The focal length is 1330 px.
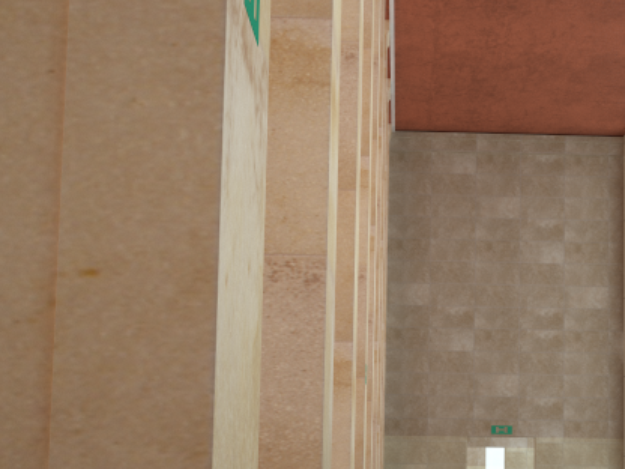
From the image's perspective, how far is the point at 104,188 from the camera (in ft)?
15.5

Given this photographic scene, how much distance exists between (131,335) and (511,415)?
5433cm

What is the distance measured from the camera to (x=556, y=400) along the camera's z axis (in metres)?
57.6

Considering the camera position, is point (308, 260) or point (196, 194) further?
point (308, 260)

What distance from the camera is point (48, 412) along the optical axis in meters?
4.63

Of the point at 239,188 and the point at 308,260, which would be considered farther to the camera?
the point at 308,260

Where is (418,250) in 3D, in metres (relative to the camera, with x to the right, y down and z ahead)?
(4.72, 0.70, 59.25)

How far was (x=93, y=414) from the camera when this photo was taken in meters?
4.59

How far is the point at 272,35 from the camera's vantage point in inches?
462

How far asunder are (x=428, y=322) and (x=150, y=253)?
178 feet

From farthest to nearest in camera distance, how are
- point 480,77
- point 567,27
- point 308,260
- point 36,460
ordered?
point 480,77
point 567,27
point 308,260
point 36,460

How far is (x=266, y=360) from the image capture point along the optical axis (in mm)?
11210

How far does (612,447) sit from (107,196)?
55.0 meters

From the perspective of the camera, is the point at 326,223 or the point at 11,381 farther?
the point at 326,223

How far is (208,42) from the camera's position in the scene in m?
4.81

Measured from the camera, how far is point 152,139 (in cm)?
476

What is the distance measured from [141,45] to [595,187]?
184ft

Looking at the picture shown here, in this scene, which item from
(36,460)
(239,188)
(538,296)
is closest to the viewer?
(36,460)

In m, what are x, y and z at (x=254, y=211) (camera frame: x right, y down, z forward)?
(-0.24, -0.10, 5.76)

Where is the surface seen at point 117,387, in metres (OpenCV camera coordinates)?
(-0.66, 0.52, 4.61)

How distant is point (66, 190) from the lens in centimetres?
474

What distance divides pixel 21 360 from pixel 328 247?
6.91 metres

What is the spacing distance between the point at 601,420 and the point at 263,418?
4848 centimetres
